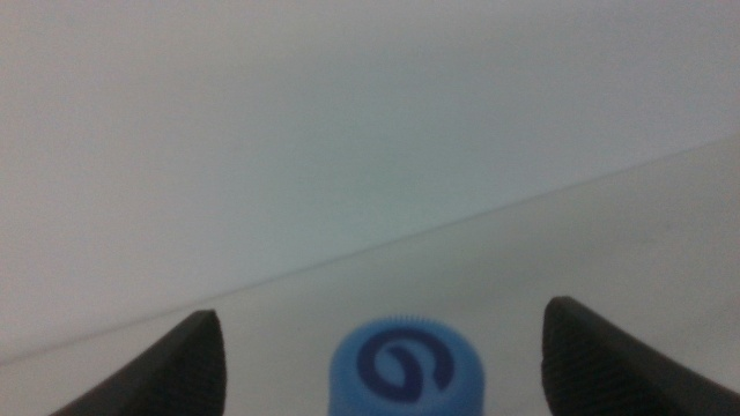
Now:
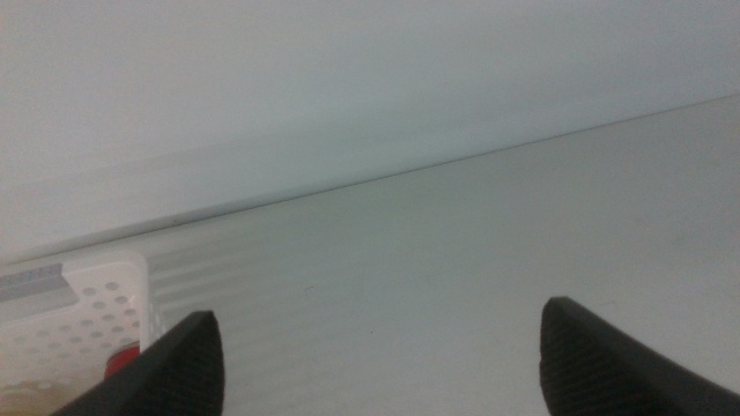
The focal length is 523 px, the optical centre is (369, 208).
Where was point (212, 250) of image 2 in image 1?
out of view
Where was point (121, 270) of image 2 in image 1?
out of view
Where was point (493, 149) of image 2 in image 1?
[333, 253]
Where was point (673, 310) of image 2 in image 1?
out of view
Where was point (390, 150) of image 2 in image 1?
[166, 259]
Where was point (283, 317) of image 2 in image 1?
out of view
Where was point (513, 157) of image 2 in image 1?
[364, 264]
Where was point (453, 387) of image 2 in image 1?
out of view
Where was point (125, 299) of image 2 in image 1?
out of view
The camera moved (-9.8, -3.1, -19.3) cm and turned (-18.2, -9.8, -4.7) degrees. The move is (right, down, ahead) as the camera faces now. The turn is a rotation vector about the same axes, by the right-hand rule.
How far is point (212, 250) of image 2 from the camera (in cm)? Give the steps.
Same point in image 1: out of view, so can't triangulate
Depth ≈ 55.3 cm
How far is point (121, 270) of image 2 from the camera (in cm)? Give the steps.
Same point in image 1: out of view, so can't triangulate
Depth ≈ 34.8 cm
